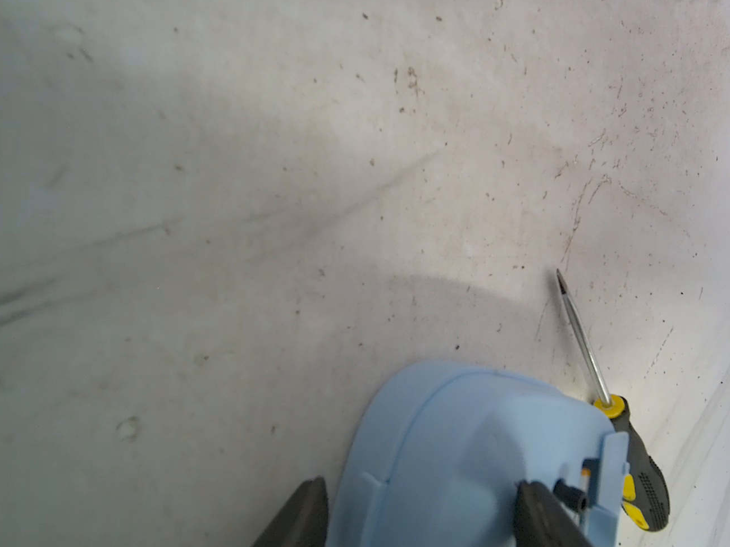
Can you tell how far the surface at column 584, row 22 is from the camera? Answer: The surface at column 584, row 22 sits about 16.6cm away.
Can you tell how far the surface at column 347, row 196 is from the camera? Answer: The surface at column 347, row 196 sits about 10.7cm away.
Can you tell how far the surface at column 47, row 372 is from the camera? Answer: The surface at column 47, row 372 sits about 7.9cm away.
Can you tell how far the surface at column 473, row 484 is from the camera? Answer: The surface at column 473, row 484 sits about 8.0cm away.
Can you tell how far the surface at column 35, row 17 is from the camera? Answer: The surface at column 35, row 17 sits about 7.7cm away.
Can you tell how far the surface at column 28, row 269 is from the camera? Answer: The surface at column 28, row 269 sits about 7.7cm away.
